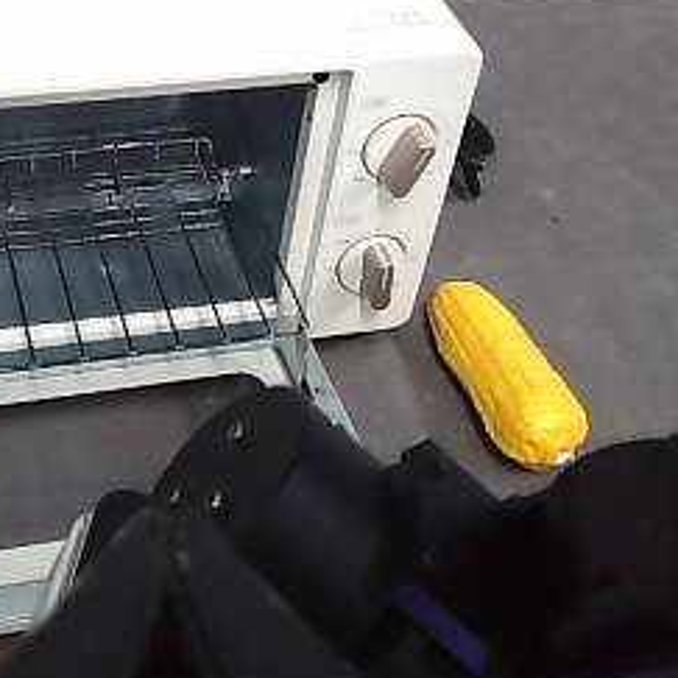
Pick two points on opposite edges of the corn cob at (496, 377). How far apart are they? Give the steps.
Actual span ≈ 4.6 cm
Opposite edges: (467, 399), (539, 347)
Apparent span = √((539 - 467)² + (399 - 347)²) = 89 px
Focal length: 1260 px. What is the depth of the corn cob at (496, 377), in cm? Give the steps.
Depth = focal length · actual span / apparent span = 1260 · 4.6 / 89 = 65.1 cm
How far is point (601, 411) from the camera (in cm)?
69.2
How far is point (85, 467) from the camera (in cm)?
63.8
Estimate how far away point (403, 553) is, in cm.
32.7
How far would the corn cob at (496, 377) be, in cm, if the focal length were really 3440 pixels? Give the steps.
Depth = focal length · actual span / apparent span = 3440 · 4.6 / 89 = 177.8 cm
